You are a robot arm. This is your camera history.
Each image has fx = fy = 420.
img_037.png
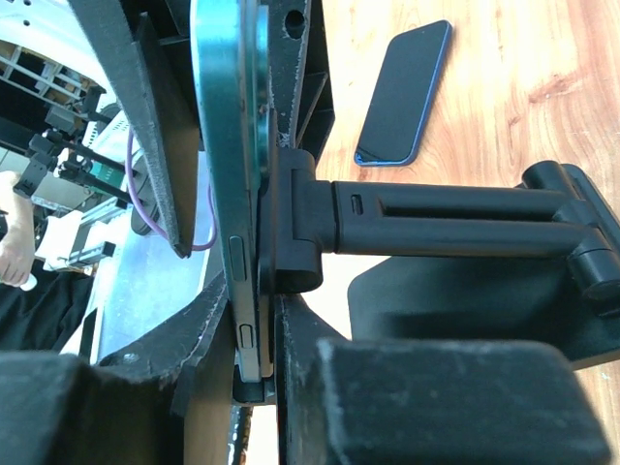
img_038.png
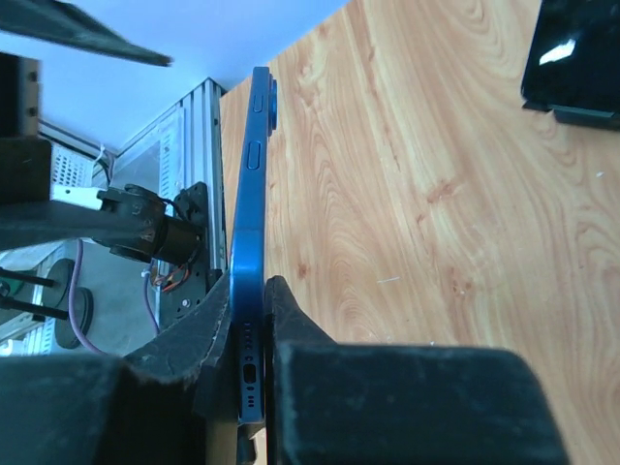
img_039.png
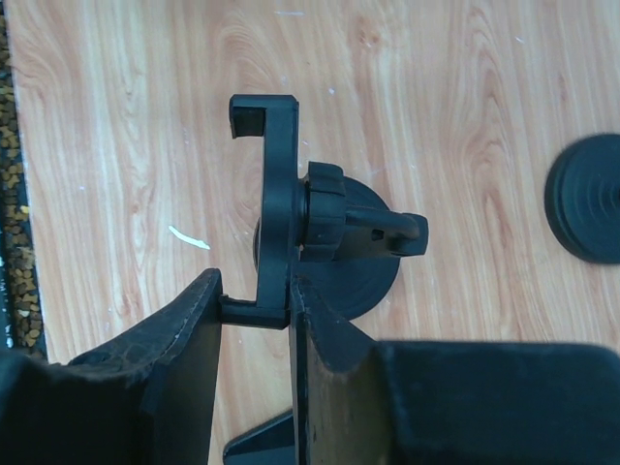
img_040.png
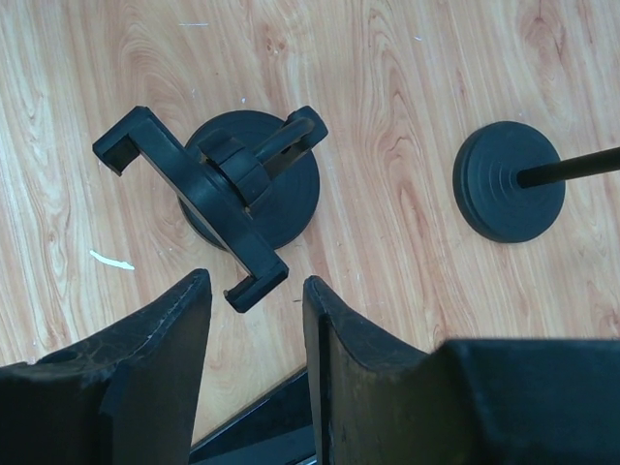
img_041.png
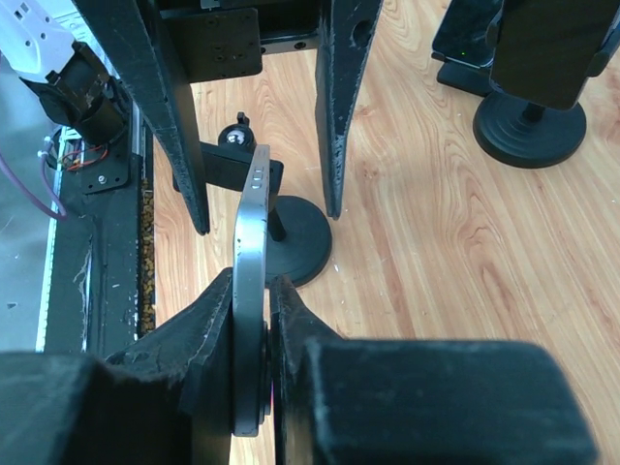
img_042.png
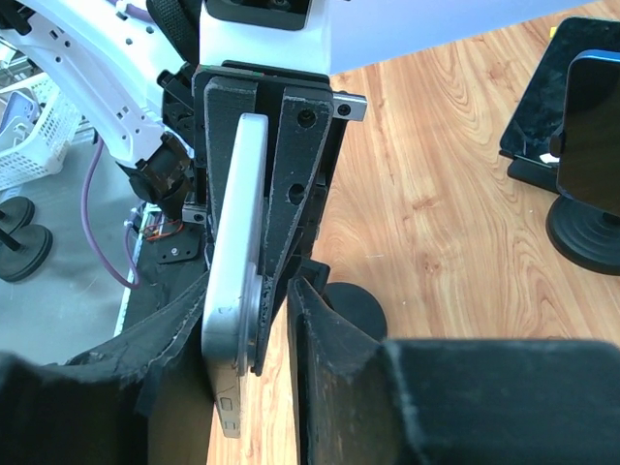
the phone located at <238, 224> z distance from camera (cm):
9.6
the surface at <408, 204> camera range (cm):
55.4
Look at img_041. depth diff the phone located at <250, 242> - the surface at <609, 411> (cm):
-27.5
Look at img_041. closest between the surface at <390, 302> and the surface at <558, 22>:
surface at <558, 22>
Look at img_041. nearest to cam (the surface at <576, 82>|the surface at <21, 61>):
surface at <576, 82>
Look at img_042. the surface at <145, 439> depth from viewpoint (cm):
6.0
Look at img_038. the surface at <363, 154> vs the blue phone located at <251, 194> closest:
blue phone located at <251, 194>
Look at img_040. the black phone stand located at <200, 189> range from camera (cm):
13.0
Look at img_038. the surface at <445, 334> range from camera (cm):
36.4
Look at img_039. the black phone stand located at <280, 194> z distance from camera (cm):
12.7
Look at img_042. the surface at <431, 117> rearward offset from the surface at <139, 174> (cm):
10.8
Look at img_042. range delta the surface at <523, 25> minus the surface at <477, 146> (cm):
10.9
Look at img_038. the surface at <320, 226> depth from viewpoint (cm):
47.6
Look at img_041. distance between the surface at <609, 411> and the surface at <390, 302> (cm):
19.8
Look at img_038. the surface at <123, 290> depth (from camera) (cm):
67.4
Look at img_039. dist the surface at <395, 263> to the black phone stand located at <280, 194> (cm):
21.6
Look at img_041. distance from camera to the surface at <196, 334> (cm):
8.6
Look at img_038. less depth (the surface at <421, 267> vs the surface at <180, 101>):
surface at <421, 267>
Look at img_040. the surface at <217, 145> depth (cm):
13.5
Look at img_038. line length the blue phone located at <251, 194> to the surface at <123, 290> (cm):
64.8
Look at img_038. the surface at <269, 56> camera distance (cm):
68.4
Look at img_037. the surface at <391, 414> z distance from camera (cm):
3.1
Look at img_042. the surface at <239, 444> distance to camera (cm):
43.8
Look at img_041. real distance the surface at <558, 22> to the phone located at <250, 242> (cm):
31.4
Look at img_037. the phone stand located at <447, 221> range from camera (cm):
12.5
